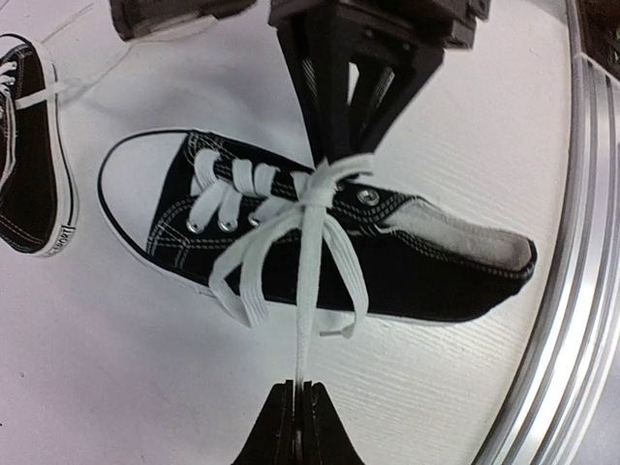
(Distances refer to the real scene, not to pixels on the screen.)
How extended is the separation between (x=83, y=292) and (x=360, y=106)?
0.216m

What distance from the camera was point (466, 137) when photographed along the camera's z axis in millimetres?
224

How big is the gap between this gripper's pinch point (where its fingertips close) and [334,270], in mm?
69

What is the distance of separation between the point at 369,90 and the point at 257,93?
102mm

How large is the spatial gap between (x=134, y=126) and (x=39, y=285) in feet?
0.472

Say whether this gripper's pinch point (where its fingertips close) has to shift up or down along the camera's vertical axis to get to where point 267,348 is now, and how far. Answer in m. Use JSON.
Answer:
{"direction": "down", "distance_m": 0.022}

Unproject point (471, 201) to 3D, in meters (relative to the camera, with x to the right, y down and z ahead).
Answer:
(0.121, -0.018, 0.213)

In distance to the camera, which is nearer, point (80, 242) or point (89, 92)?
point (80, 242)

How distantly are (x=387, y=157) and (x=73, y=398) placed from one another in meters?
0.288

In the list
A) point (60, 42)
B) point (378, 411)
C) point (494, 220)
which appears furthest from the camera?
point (60, 42)

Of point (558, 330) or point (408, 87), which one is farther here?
point (558, 330)

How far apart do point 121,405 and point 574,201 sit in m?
0.382

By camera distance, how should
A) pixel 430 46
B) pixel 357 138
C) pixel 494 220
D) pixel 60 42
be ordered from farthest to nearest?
pixel 60 42
pixel 494 220
pixel 357 138
pixel 430 46

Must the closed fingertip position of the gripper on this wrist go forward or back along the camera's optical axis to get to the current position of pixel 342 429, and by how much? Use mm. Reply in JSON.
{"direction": "back", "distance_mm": 27}

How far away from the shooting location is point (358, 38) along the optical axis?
11.6 cm

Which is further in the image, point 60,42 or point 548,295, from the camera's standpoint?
point 60,42

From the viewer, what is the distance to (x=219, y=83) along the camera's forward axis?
8.99 inches

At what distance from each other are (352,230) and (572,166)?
0.772 feet

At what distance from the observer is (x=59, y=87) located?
0.705ft

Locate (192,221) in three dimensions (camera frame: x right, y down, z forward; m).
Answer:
(-0.055, -0.003, 0.159)

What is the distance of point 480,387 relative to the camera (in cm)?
18.7

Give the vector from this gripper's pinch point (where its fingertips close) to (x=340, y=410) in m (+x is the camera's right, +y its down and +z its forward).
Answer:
(0.024, 0.063, 0.091)

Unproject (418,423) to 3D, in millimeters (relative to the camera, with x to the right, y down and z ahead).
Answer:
(78, 130, 182)

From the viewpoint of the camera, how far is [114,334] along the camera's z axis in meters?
0.190

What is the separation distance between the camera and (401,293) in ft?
0.514

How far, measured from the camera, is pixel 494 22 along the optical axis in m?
0.253

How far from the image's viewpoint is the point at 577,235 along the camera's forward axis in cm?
20.0
